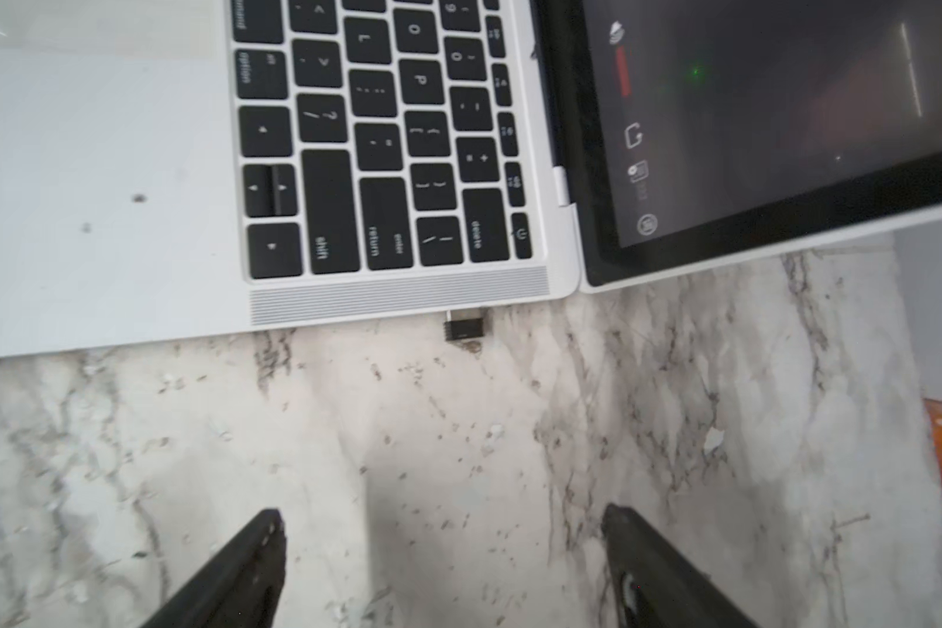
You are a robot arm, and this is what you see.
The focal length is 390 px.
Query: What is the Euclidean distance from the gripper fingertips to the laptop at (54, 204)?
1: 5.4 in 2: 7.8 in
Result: 1
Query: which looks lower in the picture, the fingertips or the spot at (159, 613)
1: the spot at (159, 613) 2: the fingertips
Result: 1
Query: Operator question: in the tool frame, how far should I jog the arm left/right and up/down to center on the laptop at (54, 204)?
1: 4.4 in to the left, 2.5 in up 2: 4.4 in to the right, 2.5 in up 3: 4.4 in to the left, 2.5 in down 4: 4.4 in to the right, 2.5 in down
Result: 1
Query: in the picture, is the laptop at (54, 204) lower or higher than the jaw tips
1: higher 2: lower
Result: 1
